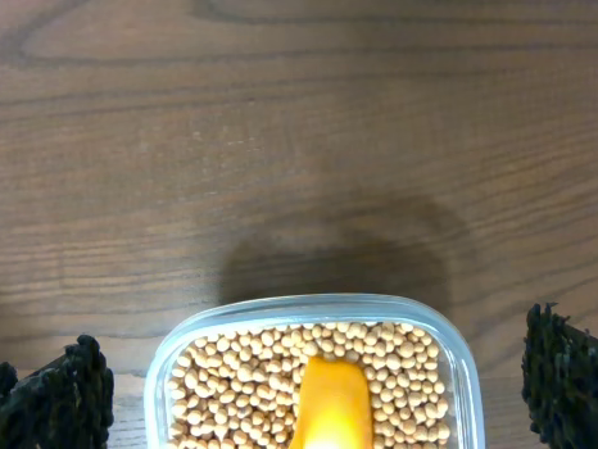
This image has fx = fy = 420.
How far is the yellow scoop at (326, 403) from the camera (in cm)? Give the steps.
Real size: about 3.3 cm
Opposite edges: (299, 403), (368, 403)
Size in pixels = 368 - 299 = 69 px
Depth = focal length * real size / size in pixels = 420 * 3.3 / 69 = 20.1 cm
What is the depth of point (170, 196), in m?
0.272
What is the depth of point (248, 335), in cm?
21.4
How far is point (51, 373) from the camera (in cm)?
7.8
